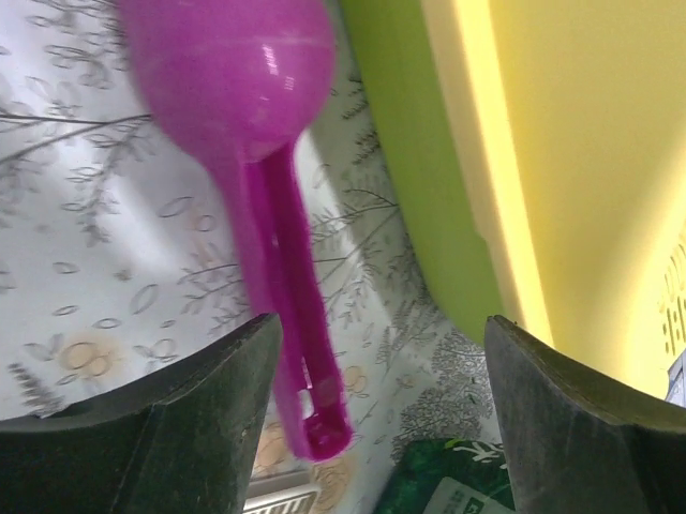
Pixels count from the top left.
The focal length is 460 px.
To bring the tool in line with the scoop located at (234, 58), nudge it left.
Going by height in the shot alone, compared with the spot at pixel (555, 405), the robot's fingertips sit higher.
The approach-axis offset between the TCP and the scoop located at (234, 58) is 33 mm.
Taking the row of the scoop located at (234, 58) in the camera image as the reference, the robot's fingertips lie below it.
